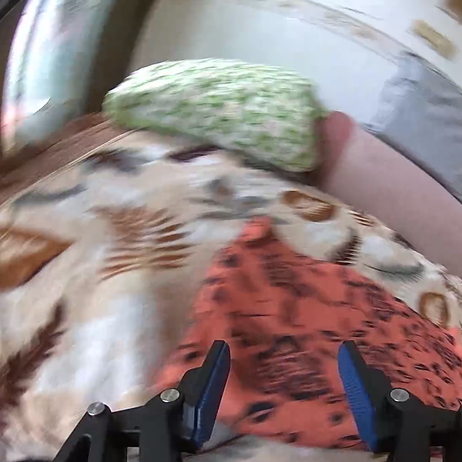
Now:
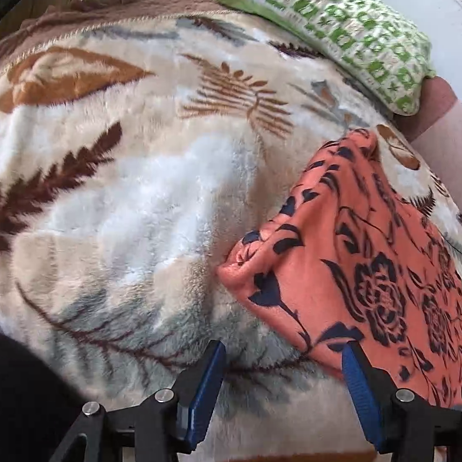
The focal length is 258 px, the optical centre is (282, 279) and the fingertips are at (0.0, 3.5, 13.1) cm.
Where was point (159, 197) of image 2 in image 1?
[100, 354]
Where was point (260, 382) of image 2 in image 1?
[207, 459]
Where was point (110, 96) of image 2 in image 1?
[47, 274]
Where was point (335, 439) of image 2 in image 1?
out of view
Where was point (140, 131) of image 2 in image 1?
[75, 303]
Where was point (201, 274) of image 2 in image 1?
[141, 398]
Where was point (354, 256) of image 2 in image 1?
[249, 349]
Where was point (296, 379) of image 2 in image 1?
[236, 452]
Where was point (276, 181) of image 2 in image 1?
[183, 309]
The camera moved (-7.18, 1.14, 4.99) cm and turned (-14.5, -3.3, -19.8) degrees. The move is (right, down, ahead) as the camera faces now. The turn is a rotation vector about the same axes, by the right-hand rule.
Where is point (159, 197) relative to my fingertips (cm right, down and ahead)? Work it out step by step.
Match in image 1: (100, 354)
Lens distortion: too large to triangulate
Depth ≈ 12.4 cm
Right of the camera ≈ -6.7 cm
Down from the camera ≈ -4.5 cm
Offset = (right, down, depth) - fingertips = (-6.7, -4.5, 12.4) - (0.0, 3.5, 13.1) = (-6.7, -8.0, -0.7) cm
Would closing now pinch that exact spot? no
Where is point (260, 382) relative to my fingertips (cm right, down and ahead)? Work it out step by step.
Match in image 1: (207, 459)
Lens distortion: too large to triangulate
Depth ≈ 14.1 cm
Right of the camera ≈ -1.2 cm
Down from the camera ≈ 5.9 cm
Offset = (right, down, depth) - fingertips = (-1.2, 5.9, 14.1) - (0.0, 3.5, 13.1) = (-1.2, 2.4, 1.0) cm
Would closing now pinch that exact spot? no
